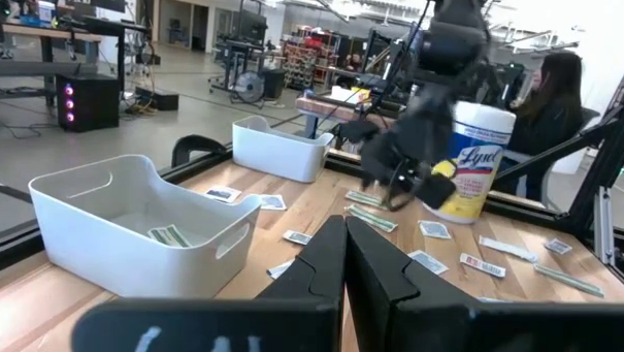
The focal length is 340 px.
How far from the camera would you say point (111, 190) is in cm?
40.4

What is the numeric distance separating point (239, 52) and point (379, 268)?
191.48 inches

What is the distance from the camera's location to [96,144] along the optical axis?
2.864 m

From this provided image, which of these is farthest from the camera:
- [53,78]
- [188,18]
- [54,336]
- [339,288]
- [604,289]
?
[188,18]

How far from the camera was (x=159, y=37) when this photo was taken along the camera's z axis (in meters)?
5.043

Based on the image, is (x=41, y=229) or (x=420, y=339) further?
(x=41, y=229)

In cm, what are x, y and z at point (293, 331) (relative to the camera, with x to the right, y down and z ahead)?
(-0.2, 1.6, 3.5)

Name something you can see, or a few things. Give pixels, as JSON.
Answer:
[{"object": "table", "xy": [326, 208]}]

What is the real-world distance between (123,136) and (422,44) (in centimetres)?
333.0

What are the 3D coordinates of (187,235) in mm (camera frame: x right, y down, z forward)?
(-154, 74, 414)

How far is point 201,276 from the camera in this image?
0.963 ft

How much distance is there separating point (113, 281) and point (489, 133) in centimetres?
57.1

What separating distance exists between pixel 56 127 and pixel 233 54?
7.494 ft

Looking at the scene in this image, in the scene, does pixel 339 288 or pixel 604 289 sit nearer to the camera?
pixel 339 288

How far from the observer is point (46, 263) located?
335mm

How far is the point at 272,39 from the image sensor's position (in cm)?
464.3

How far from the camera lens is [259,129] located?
763 millimetres

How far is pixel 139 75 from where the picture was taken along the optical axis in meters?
4.038
